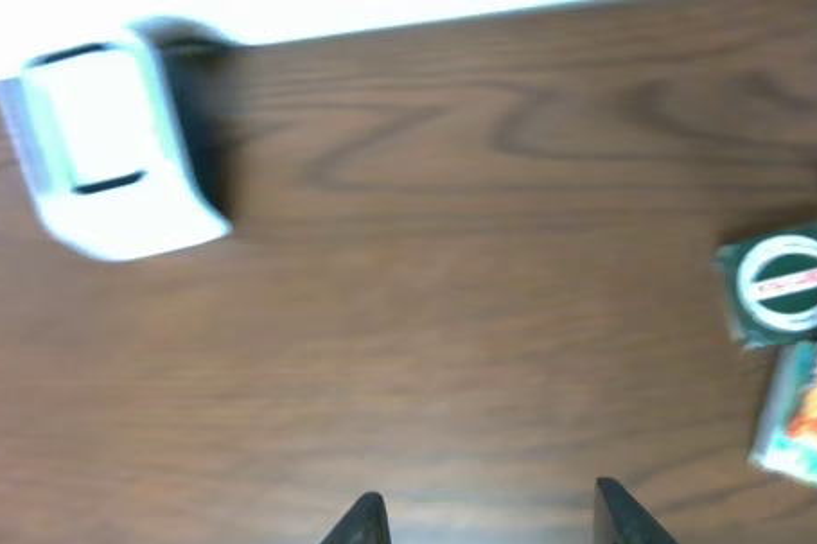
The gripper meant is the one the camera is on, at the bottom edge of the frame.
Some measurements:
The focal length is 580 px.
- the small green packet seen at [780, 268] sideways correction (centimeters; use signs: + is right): 18
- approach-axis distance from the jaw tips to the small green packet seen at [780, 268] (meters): 0.25
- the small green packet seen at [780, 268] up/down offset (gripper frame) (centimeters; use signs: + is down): 4
